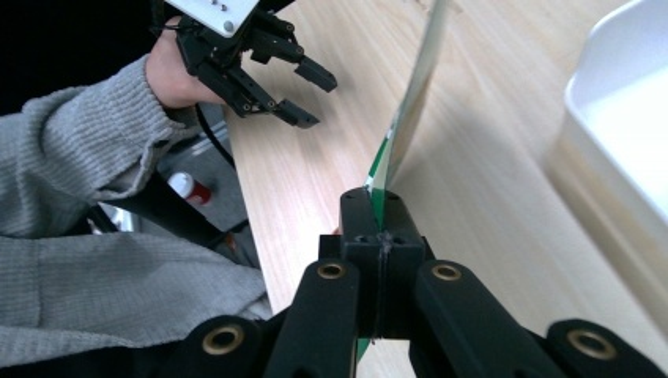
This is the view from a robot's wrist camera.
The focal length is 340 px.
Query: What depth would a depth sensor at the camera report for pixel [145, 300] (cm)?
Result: 38.6 centimeters
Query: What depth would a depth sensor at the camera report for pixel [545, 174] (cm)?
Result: 26.6 centimeters
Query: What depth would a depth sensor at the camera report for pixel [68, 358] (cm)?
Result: 28.9 centimeters
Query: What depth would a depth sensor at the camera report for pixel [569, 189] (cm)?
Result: 25.6 centimeters
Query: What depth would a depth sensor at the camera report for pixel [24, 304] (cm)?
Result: 33.1 centimeters
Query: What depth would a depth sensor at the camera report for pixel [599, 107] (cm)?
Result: 26.3 centimeters
